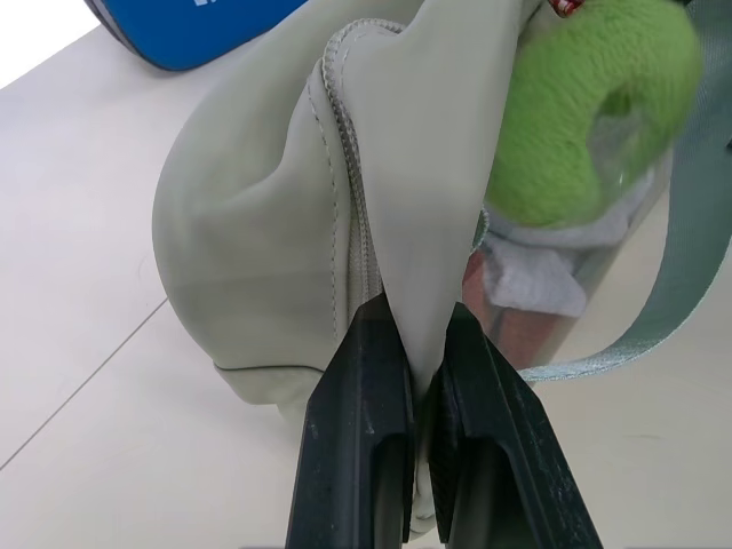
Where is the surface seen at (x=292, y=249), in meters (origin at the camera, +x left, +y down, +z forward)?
(0.017, -0.006, 0.103)

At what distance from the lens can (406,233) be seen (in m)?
0.068

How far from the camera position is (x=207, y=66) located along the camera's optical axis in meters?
0.407

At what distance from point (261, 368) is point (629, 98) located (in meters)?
0.120

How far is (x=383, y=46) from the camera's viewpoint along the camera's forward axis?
0.075 metres

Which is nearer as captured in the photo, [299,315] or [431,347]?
[431,347]

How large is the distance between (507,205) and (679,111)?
0.051 meters

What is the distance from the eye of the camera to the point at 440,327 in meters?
0.068

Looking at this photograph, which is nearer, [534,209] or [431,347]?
[431,347]

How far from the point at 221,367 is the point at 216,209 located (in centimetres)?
5.6

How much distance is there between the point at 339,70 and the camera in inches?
3.16

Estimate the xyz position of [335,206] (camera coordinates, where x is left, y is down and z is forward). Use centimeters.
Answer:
(0.6, -1.4, 9.3)

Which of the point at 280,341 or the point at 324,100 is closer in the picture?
the point at 324,100

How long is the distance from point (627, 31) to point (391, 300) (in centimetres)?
8.4

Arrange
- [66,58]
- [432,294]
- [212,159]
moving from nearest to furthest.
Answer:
[432,294] → [212,159] → [66,58]

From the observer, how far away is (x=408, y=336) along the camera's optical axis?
6.9 cm

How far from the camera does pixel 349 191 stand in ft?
0.292

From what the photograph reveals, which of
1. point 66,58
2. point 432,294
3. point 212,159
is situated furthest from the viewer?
point 66,58

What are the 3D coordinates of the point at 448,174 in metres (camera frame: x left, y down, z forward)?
(-0.012, -0.015, 0.068)

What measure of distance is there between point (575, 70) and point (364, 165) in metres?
0.061

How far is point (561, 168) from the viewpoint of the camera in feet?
0.341

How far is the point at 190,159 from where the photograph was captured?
0.101 metres

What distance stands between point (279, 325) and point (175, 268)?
0.029 meters
